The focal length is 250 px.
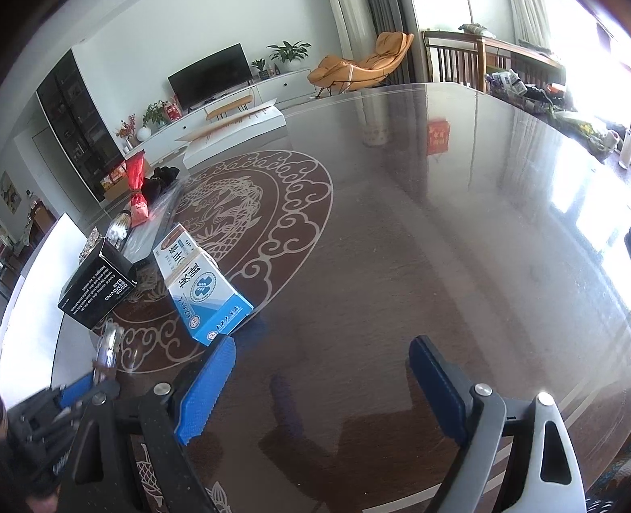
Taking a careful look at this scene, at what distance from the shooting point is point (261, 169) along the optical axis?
0.31 meters

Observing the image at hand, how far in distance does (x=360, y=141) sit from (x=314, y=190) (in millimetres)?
119

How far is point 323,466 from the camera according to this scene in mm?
93

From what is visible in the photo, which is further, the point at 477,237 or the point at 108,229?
the point at 108,229

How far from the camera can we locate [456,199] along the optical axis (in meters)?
0.19

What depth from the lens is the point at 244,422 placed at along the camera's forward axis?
11.7cm

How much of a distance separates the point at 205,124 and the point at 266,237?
2.86 meters

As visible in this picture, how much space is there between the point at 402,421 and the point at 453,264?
107 millimetres

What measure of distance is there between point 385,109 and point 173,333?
0.45m

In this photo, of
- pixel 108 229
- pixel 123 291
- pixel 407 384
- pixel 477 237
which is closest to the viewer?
pixel 407 384

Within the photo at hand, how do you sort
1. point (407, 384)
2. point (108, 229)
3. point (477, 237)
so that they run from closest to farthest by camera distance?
point (407, 384) < point (477, 237) < point (108, 229)

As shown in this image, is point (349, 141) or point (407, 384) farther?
point (349, 141)

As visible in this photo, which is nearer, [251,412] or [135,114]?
[251,412]

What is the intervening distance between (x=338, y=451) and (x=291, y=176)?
26.4 cm

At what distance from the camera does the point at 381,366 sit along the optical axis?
0.403 feet

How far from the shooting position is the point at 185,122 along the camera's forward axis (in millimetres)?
2246

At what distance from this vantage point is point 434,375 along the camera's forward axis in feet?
0.26

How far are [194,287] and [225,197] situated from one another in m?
0.16

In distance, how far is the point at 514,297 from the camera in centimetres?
12.3

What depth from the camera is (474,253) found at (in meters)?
0.15

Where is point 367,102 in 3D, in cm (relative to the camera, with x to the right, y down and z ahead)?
(10.1, -31.1, 42.3)

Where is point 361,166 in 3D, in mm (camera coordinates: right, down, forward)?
(49, -99, 256)

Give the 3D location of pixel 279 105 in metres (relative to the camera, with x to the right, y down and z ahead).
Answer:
(-0.411, -1.706, 2.406)
